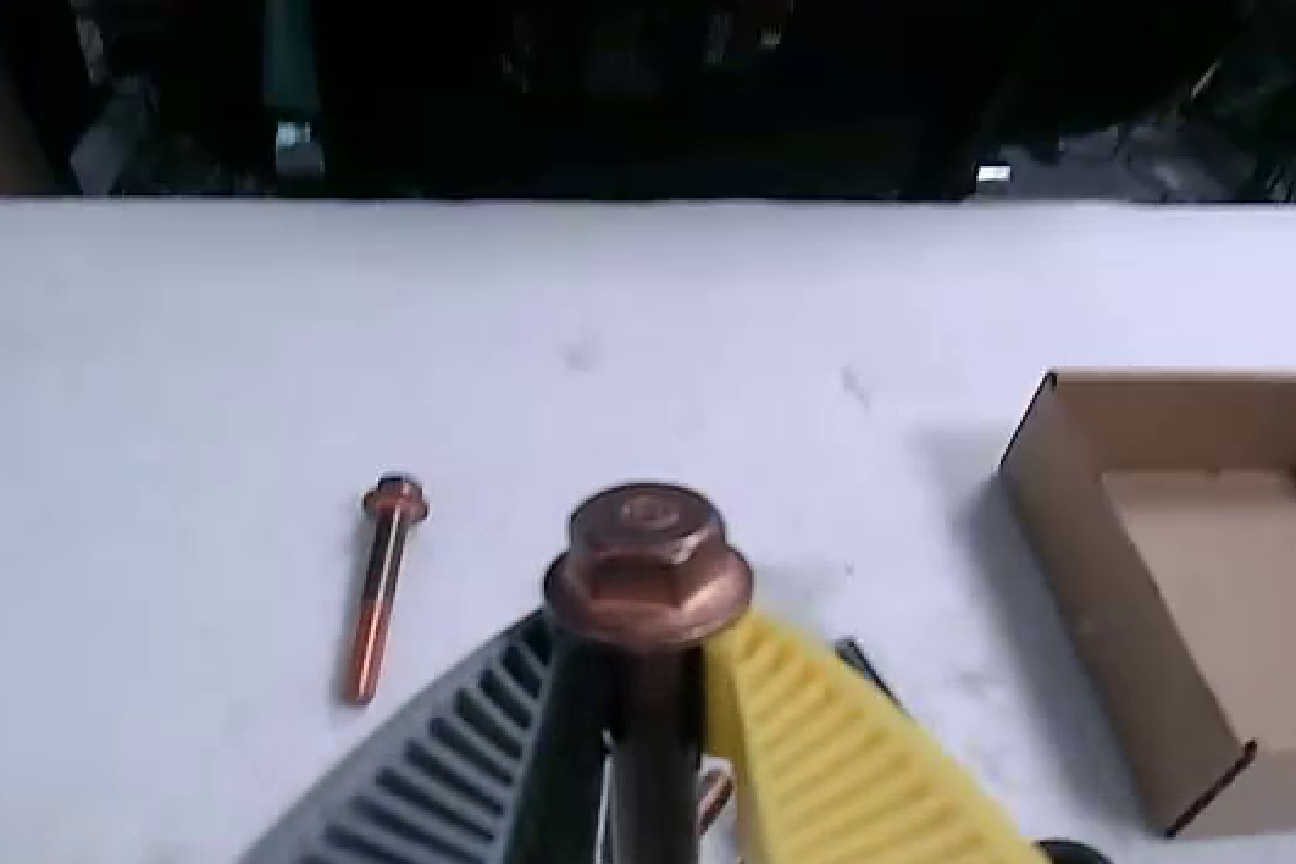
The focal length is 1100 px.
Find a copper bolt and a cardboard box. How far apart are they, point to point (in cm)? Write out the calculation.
Copper bolt: at (396, 504), depth ≈ 34.0 cm
Cardboard box: at (1263, 543), depth ≈ 41.0 cm
Difference in the image plane ≈ 30.2 cm
Depth difference = 41.0 − 34.0 = 7.0 cm
Straight-line distance = √(difference in the image plane² + depth difference²) = √(30.2² + 7.0²) = 31.0 cm
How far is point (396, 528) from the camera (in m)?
0.338
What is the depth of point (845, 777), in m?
0.098
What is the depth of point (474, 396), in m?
0.396
